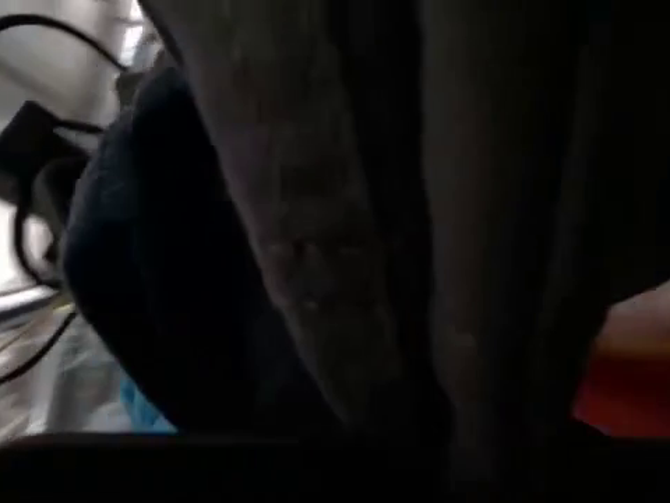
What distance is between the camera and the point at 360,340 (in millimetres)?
68

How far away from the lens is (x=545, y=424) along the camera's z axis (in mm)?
57

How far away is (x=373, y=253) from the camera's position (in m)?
0.066

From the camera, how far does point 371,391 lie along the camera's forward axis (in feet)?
0.227

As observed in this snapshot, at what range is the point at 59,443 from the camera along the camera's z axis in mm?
35
